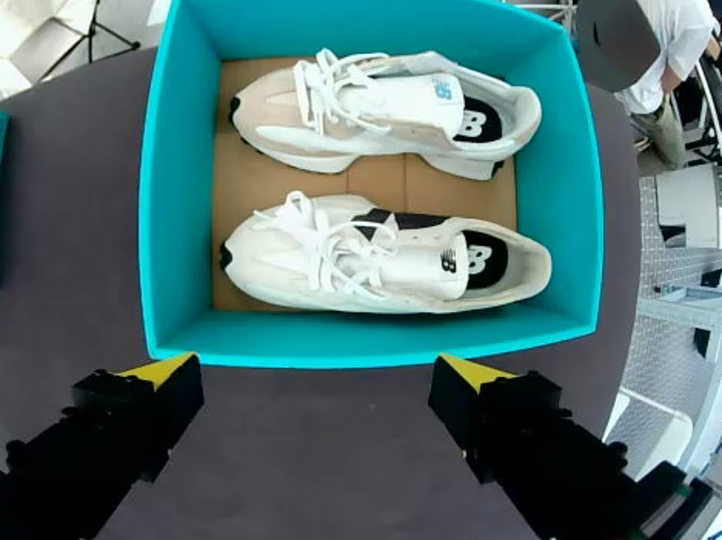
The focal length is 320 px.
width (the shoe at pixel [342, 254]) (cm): 8.2
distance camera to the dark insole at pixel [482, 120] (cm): 28.5
